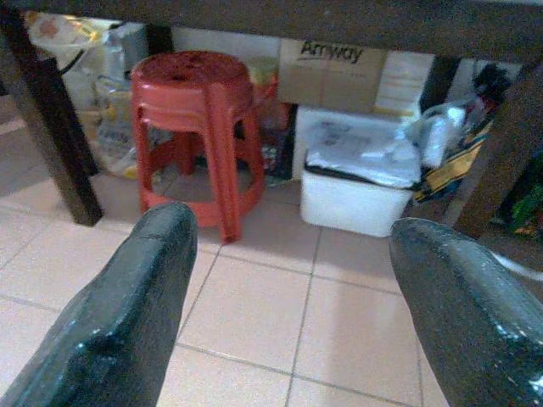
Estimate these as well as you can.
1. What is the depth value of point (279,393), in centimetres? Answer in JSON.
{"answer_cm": 73.9}
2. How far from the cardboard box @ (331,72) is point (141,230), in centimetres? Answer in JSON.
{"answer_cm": 103.0}
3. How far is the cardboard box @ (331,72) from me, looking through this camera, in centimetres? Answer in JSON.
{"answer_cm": 101.3}
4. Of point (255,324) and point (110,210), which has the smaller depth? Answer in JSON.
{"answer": "point (255,324)"}
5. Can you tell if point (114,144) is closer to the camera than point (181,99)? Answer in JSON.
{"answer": false}
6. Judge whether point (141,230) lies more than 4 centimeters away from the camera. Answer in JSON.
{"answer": true}
